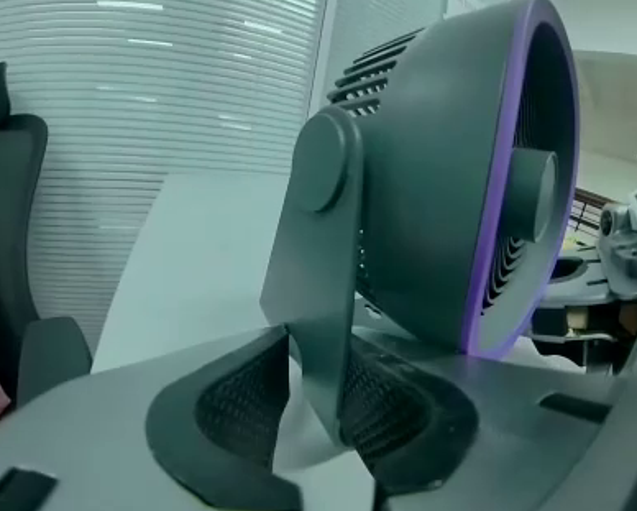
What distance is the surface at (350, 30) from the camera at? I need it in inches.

The surface at (350, 30) sits about 23.1 inches away.

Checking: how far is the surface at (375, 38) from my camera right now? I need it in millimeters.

I'd estimate 633 millimeters.

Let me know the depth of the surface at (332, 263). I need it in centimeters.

It's 9.0 centimeters away.

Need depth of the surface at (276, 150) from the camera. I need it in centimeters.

68.0 centimeters.

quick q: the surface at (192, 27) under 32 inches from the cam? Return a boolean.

True

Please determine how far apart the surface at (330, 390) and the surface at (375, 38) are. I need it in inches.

Estimated: 37.6 inches.

